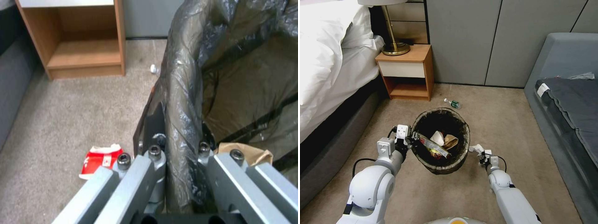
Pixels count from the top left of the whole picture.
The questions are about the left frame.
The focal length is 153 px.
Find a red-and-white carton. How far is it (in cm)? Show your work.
Position in the image: (99, 157)
Opposite edges: (82, 166), (122, 148)
Apparent size = sqrt((122 - 82)^2 + (166 - 148)^2) = 44 px
Physical size: about 13.6 cm
Depth = focal length * physical size / apparent size = 153 * 13.6 / 44 = 47.3 cm
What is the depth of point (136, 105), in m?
0.679
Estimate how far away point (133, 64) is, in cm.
84.7
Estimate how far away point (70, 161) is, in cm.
52.6
